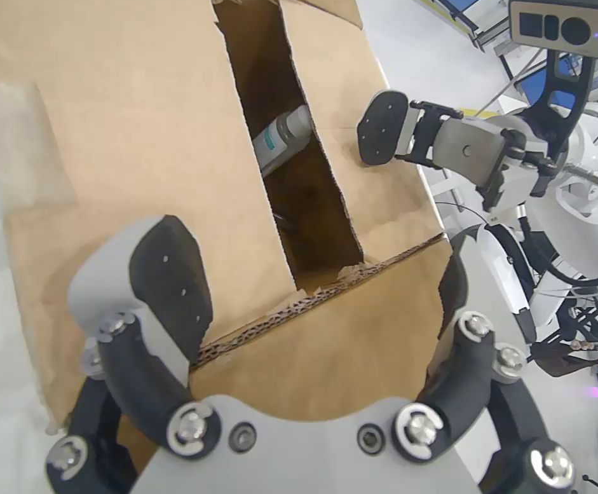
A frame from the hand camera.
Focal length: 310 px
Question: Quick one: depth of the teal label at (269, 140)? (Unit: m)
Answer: 0.296

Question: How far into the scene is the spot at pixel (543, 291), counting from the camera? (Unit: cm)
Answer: 166.0

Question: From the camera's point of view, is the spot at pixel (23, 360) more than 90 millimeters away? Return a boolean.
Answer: True

